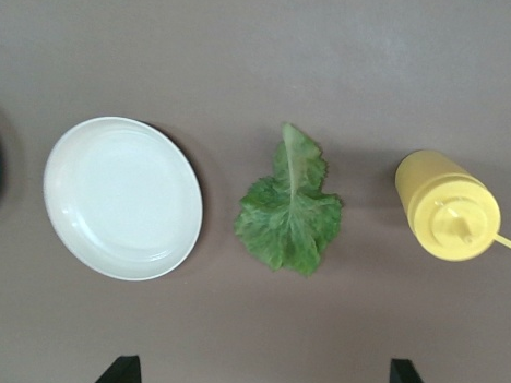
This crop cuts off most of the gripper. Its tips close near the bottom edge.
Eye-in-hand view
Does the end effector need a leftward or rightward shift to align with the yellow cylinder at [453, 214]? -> right
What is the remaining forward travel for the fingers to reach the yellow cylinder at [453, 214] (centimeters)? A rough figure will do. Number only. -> 14
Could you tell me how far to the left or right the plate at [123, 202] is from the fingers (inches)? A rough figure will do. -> left 8
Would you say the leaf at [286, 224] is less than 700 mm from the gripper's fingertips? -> yes
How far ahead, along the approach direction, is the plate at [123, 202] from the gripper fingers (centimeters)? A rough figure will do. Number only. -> 36
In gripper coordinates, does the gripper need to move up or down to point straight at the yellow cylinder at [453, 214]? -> up
